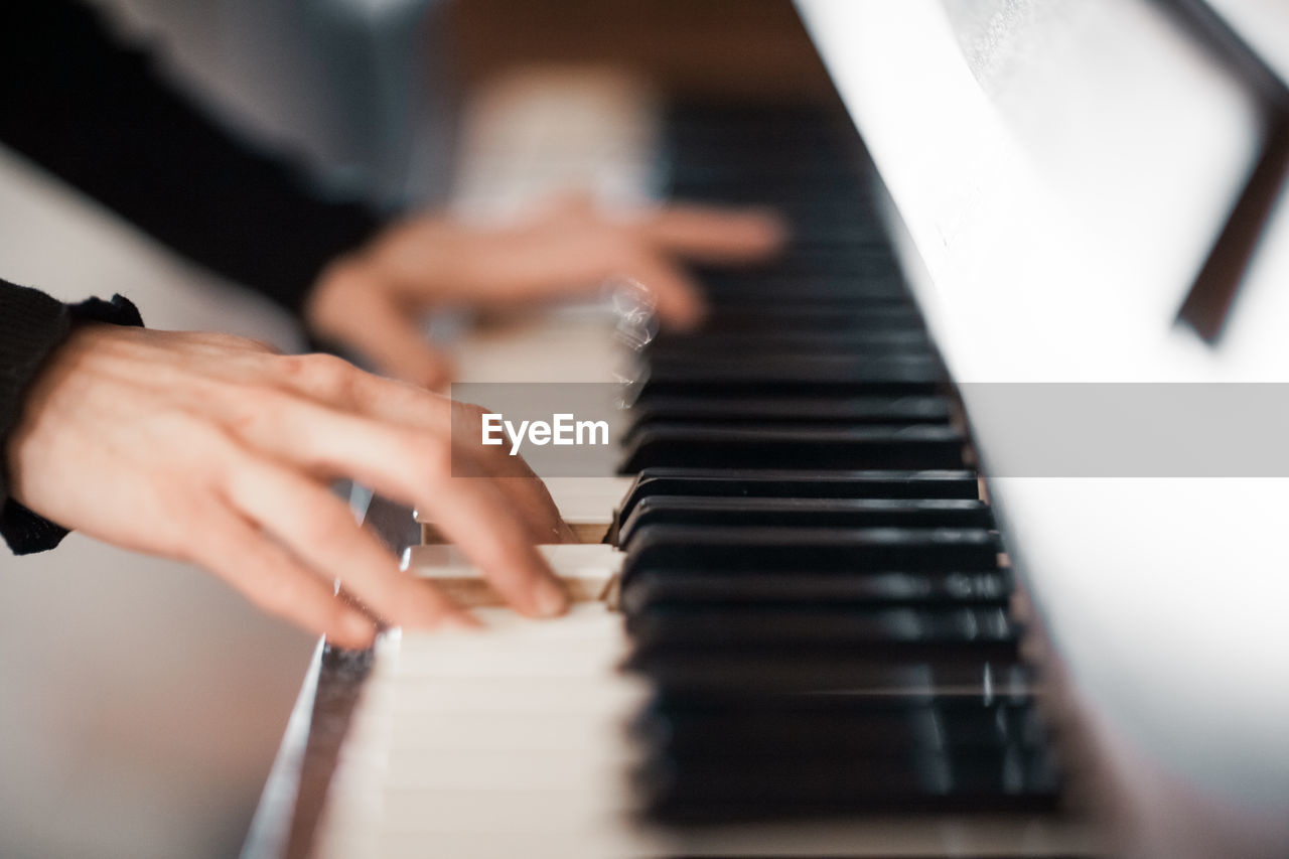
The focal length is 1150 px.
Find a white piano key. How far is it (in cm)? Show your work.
Location: (477, 589)
Opposite edges: (405, 569), (619, 569)
Size in the image = 619 − 405 = 214 px
Real size ≈ 5.2 cm
Distance = focal length × real size ÷ size in the image = 1150 × 5.2 ÷ 214 = 27.9 cm
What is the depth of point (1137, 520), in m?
0.238
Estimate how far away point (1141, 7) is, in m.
0.230
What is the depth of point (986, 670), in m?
0.255
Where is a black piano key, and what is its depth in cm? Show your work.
Location: (846, 785)
Opposite edges: (645, 790), (1058, 781)
Size in the image = √((1058 − 645)² + (790 − 781)²) = 413 px
Real size ≈ 8.6 cm
Distance = focal length × real size ÷ size in the image = 1150 × 8.6 ÷ 413 = 23.9 cm
